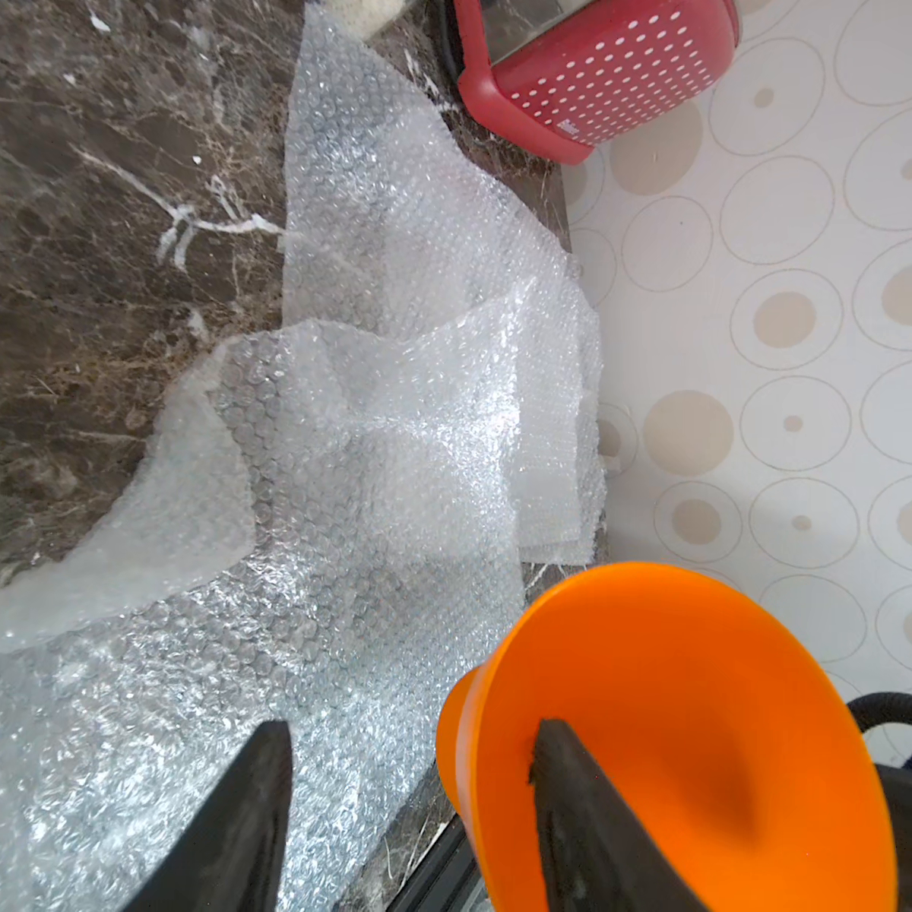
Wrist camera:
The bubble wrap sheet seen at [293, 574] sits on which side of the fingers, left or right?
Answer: left
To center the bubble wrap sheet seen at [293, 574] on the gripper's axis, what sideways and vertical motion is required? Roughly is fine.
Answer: left by 6 cm and down by 9 cm
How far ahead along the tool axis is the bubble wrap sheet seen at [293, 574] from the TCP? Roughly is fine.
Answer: 16 cm
